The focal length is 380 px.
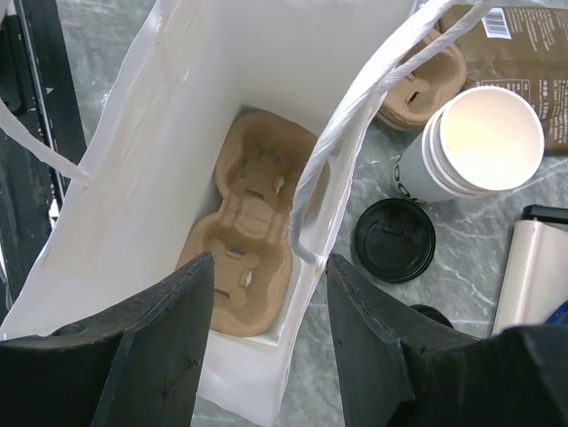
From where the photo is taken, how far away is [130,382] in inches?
2.75

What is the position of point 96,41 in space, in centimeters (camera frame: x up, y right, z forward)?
(19.9, -21.6, 43.8)

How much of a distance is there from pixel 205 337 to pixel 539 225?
16.53 inches

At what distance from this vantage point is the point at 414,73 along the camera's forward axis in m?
0.44

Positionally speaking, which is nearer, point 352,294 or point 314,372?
point 352,294

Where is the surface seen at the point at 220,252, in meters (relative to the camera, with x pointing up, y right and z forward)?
(-0.038, -0.062, 0.373)

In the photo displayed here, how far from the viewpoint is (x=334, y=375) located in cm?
40.9

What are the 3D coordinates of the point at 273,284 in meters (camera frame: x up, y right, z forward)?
(-0.068, -0.010, 0.369)

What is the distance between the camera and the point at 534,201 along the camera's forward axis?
458 mm

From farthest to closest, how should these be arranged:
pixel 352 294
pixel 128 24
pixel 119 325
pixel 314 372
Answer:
pixel 128 24, pixel 314 372, pixel 352 294, pixel 119 325

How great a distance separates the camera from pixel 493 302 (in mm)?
436

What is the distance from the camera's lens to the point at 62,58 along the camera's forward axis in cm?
43.3

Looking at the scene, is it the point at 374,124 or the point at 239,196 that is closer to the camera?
the point at 239,196

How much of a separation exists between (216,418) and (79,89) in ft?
1.28

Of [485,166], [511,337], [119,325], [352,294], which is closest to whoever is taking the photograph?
[511,337]

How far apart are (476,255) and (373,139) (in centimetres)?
18.0

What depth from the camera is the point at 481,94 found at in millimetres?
314

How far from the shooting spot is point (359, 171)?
44.3cm

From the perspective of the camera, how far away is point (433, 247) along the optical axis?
420 millimetres

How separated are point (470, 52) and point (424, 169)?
19.8 centimetres

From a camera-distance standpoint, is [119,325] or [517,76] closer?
[119,325]

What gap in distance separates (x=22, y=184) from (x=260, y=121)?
26.5 cm
